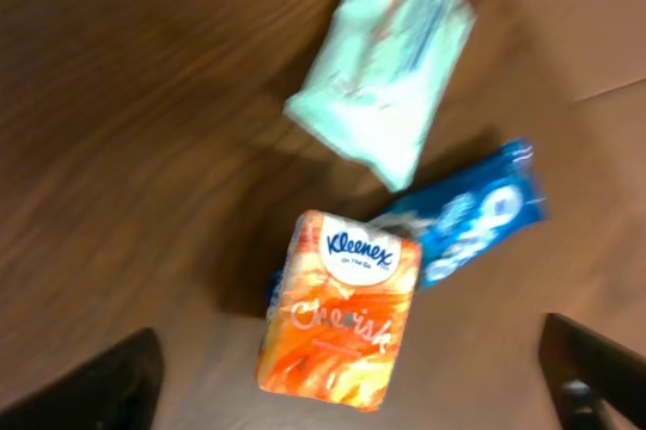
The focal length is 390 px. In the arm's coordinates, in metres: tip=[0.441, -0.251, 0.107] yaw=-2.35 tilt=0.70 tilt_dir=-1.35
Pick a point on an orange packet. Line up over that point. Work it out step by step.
Orange packet: at (340, 299)
Where the gripper would land: (281, 325)
Offset right in the image ~ 0.020 m
Offset up in the image ~ 0.010 m
Image right, in the arm's axes = (cos(yaw), sin(yaw)) = (cos(-2.35), sin(-2.35)) = (-0.703, -0.711)
Image up, in the arm's axes = (-sin(yaw), cos(yaw)) = (0.711, -0.703)
Move = offset right * image right + offset up * image up = 0.020 * (-0.703, -0.711) + 0.010 * (0.711, -0.703) = (-0.007, -0.021) m
New position = tip + move = (0.441, -0.251) + (-0.007, -0.021) = (0.434, -0.272) m
Distance to move = sqrt((-0.007)**2 + (-0.021)**2) = 0.022 m
Lined up before the move (within 0.02 m)? 0.022 >= 0.02, so no
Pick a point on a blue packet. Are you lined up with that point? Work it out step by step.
Blue packet: at (462, 214)
Where the gripper would land: (281, 325)
Offset right in the image ~ 0.122 m
Offset up in the image ~ 0.054 m
Image right, in the arm's axes = (cos(yaw), sin(yaw)) = (cos(-2.35), sin(-2.35)) = (-0.703, -0.711)
Image up, in the arm's axes = (-sin(yaw), cos(yaw)) = (0.711, -0.703)
Move = offset right * image right + offset up * image up = 0.122 * (-0.703, -0.711) + 0.054 * (0.711, -0.703) = (-0.047, -0.125) m
New position = tip + move = (0.441, -0.251) + (-0.047, -0.125) = (0.394, -0.376) m
Distance to move = sqrt((-0.047)**2 + (-0.125)**2) = 0.134 m
Lined up (within 0.02 m)? 0.134 >= 0.02, so no
